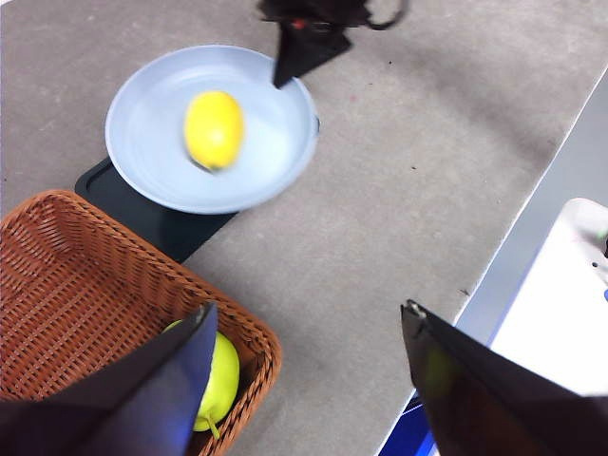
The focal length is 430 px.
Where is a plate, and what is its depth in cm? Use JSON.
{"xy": [144, 123], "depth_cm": 51.9}
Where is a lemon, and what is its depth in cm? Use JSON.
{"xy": [214, 123], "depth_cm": 47.5}
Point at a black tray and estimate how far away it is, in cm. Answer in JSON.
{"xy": [174, 232], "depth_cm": 46.5}
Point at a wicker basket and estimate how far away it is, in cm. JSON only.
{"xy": [89, 292], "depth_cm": 42.4}
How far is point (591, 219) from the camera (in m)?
0.485
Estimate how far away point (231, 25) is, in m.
0.650
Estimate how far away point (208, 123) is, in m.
0.474
